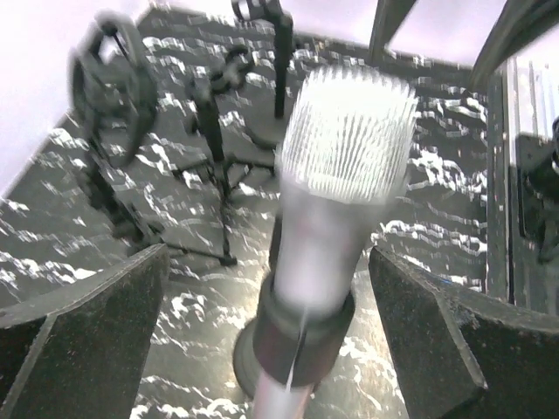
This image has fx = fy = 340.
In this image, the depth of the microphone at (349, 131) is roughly 10.7 centimetres.
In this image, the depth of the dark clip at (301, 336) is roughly 14.1 centimetres.
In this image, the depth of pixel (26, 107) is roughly 51.6 centimetres.
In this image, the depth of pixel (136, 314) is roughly 11.6 centimetres.
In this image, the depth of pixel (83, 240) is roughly 47.8 centimetres.
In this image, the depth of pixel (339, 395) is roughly 39.3 centimetres.
